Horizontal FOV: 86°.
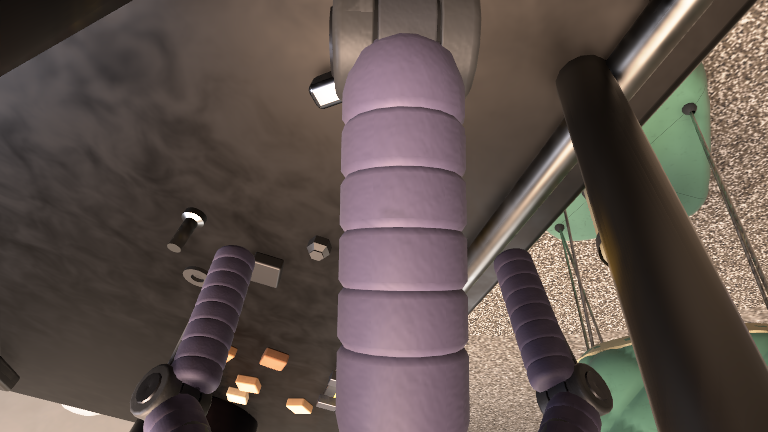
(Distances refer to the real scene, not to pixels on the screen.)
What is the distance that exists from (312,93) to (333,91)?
19mm

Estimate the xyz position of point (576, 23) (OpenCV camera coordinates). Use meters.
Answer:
(0.140, -0.140, 0.298)

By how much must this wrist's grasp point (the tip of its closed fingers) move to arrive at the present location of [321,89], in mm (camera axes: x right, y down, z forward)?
(-50, -98, 209)

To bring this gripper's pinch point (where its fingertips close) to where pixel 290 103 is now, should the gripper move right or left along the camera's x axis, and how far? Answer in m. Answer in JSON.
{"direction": "left", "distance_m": 0.085}

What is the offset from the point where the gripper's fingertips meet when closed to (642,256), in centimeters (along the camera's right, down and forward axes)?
(11.5, 2.5, 4.9)

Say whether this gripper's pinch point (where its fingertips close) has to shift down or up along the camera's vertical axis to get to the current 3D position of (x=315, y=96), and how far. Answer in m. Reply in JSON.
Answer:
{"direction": "up", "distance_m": 0.094}

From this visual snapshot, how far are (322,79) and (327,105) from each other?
22 millimetres

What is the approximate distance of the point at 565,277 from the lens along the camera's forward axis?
66.08 inches

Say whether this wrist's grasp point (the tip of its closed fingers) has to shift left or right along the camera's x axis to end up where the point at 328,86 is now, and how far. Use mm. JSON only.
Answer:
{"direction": "left", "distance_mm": 44}

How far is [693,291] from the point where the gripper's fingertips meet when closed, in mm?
132

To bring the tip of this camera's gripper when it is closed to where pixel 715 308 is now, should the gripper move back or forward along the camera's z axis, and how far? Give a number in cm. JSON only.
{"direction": "forward", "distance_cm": 2.3}

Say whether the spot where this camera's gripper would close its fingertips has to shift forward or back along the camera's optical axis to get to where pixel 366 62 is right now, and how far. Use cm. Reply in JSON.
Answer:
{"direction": "back", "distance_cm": 8.9}

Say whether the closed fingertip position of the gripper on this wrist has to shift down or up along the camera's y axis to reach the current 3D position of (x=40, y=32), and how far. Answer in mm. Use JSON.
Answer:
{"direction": "up", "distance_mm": 67}

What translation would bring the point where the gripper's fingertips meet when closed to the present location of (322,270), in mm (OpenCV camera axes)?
(-82, 81, 430)

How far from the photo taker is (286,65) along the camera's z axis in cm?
35.5

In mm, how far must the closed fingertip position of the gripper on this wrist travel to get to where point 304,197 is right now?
347

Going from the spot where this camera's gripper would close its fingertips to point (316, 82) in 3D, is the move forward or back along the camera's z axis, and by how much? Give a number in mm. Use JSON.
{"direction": "forward", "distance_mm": 211}

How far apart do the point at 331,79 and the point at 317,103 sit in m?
0.026

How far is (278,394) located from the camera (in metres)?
0.921

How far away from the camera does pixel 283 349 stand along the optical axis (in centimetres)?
75.4
